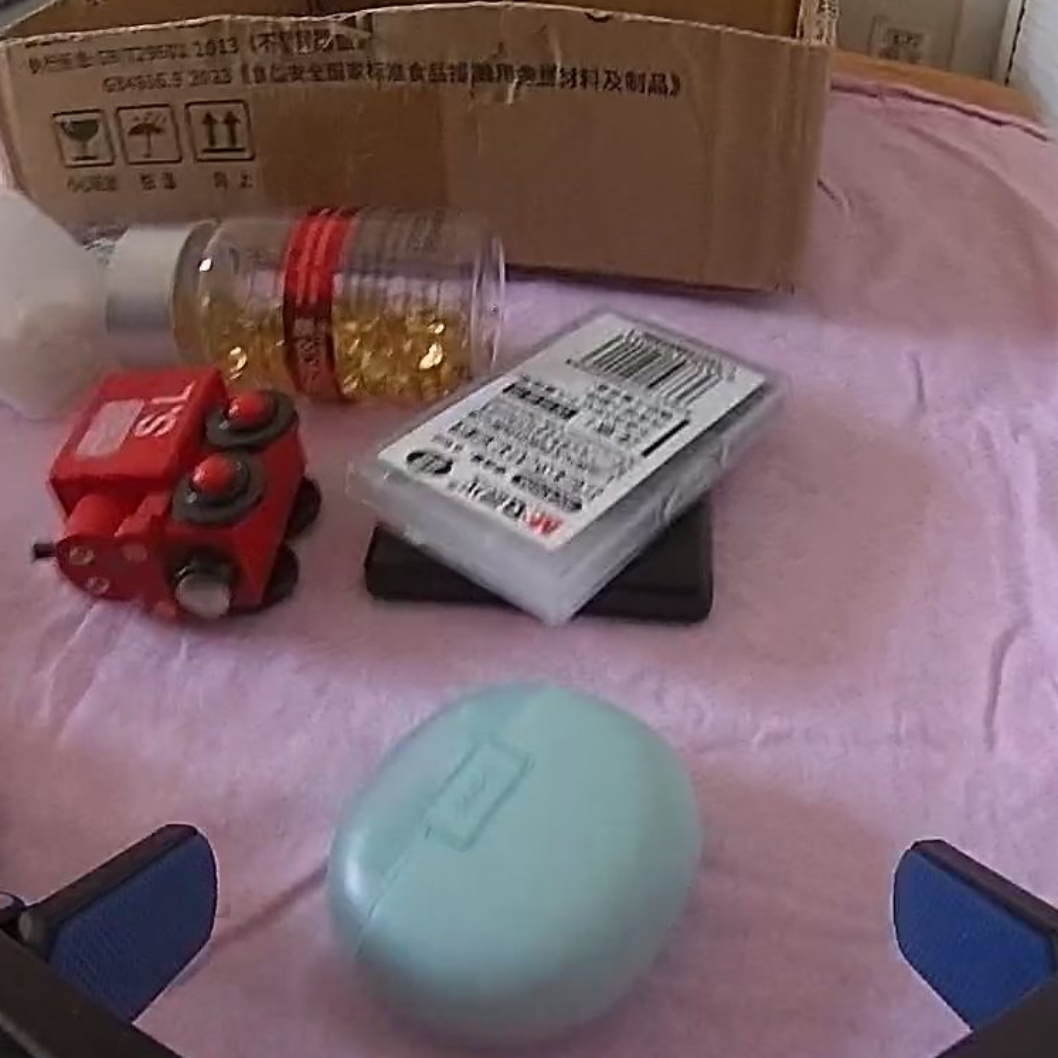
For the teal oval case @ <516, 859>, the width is 5.0 cm.
